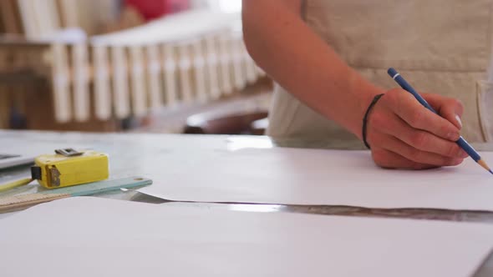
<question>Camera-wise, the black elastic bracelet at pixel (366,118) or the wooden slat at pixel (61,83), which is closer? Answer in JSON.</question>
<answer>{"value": "black elastic bracelet"}</answer>
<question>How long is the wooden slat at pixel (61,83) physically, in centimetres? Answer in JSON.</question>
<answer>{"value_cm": 23.5}</answer>
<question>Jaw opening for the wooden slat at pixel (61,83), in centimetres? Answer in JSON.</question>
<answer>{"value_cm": 4.5}</answer>
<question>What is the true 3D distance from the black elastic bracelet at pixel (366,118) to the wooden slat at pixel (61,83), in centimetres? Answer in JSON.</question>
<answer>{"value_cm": 175.0}</answer>
